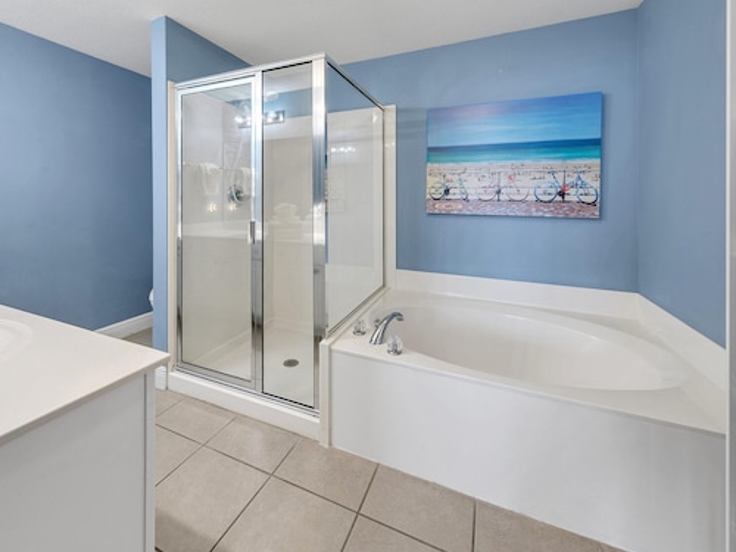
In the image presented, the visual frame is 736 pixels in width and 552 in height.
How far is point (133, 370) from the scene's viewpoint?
2.22ft

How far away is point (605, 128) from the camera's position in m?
2.19

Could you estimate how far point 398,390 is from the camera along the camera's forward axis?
157 centimetres

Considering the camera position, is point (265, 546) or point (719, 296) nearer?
point (265, 546)

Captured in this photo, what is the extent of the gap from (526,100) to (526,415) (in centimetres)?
190

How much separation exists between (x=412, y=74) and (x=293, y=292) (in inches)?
70.9

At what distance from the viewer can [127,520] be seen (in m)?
0.70

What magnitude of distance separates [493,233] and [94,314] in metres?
3.13

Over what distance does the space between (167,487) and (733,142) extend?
6.80 feet

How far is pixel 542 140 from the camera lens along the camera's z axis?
7.36 ft

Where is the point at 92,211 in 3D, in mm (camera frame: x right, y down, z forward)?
(-2185, -511, 2642)

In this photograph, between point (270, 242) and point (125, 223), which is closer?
point (270, 242)

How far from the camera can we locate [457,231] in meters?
2.55

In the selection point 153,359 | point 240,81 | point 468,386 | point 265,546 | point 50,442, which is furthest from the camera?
point 240,81

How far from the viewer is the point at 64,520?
1.92 ft

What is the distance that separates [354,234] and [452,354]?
100 cm

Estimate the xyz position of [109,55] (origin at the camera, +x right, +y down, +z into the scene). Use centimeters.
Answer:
(-195, -166, 251)

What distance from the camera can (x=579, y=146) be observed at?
2190 millimetres

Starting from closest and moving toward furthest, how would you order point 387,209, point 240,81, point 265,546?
point 265,546 < point 240,81 < point 387,209

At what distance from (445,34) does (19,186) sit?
9.85ft

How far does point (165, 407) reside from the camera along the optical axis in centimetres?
198

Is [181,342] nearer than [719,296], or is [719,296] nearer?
[719,296]

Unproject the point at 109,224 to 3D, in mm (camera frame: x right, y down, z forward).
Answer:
(-2149, -428, 2787)
